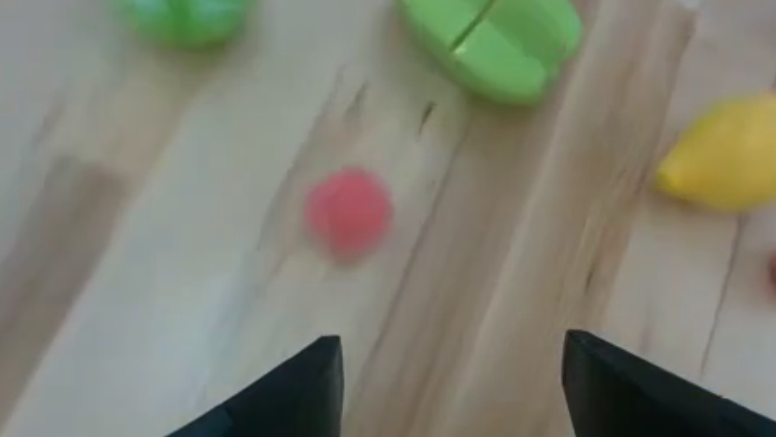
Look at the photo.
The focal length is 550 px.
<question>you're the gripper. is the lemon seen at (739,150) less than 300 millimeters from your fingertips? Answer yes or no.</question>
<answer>yes</answer>
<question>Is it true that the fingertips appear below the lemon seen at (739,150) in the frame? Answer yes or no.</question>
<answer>yes</answer>
